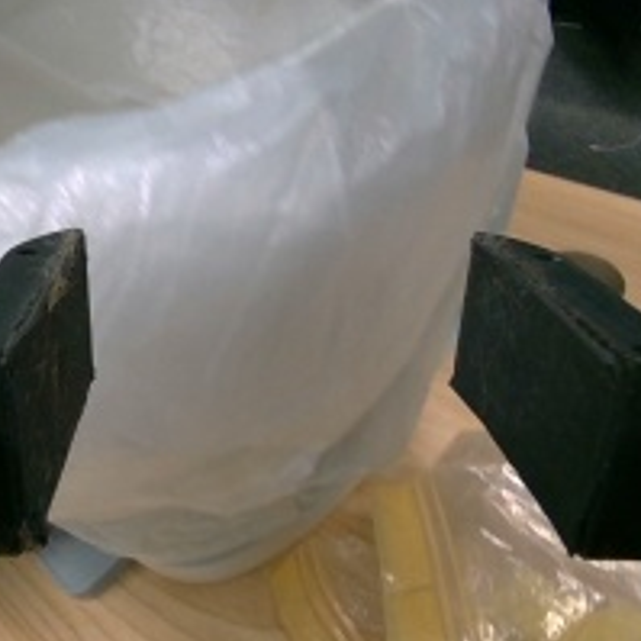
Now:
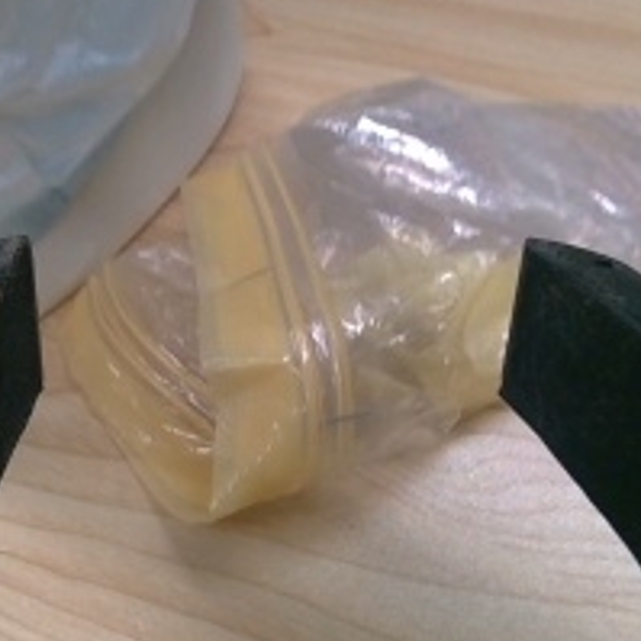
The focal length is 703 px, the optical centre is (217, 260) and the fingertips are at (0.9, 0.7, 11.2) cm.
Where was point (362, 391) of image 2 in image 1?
out of view
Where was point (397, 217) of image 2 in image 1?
[522, 562]
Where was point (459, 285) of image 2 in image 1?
[563, 627]
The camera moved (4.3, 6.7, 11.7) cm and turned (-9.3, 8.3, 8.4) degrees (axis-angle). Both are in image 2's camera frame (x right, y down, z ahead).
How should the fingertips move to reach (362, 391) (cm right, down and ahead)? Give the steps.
In image 1: out of view, so can't triangulate
Depth ~ 16.0 cm
Right of the camera = (x - centre x) * depth / focal length = (362 - 217) * 16.0 / 703 = 3.3 cm
Down from the camera = (y - centre y) * depth / focal length = (391 - 260) * 16.0 / 703 = 3.0 cm
From the fingertips = (right, down, depth) - fingertips = (3.3, 3.0, 16.0) - (0.9, 0.7, 11.2) = (2.4, 2.3, 4.8) cm
Between the fingers? no
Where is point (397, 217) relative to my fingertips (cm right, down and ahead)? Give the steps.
In image 1: (522, 562)
Lens distortion: small
With the camera's turn undone = (522, 562) rotated by (9.3, -8.3, -8.4) degrees = (425, 388)
Shift in y = 388 - 217 = 171 px
Pixels from centre = 388 - 260 = 128 px
Depth = (focal length * move down - pixels from centre * move ahead) / shift = (703 * 6.7 - 128 * 11.7) / 171 = (4710.1 - 1497.6) / 171 = 3212.5 / 171 = 18.8 cm
Right of the camera = (x - centre x) * depth / focal length = (397 - 217) * 18.8 / 703 = 4.8 cm
Down from the camera = (y - centre y) * depth / focal length = (217 - 260) * 18.8 / 703 = -1.1 cm
From the fingertips = (right, down, depth) - fingertips = (4.8, -1.1, 18.8) - (0.9, 0.7, 11.2) = (3.9, -1.8, 7.6) cm
Between the fingers? no
